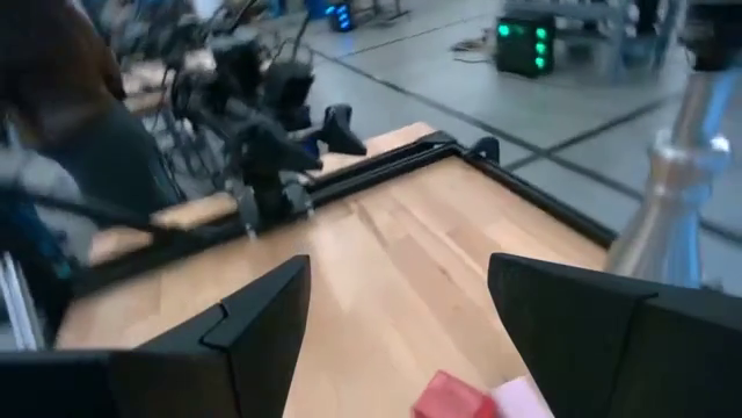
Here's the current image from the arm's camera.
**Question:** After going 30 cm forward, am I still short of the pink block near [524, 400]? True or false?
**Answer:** False

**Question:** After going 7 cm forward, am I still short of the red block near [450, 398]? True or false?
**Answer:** True

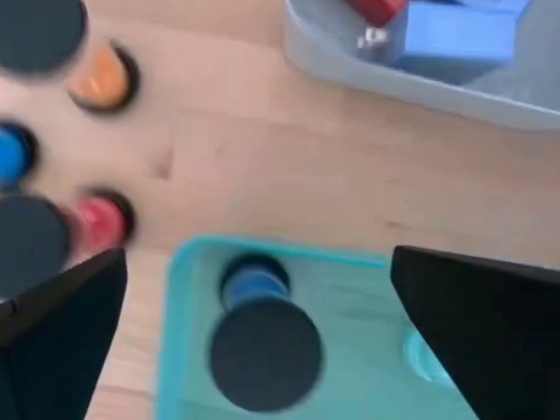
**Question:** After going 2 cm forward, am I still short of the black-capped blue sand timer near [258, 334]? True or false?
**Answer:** True

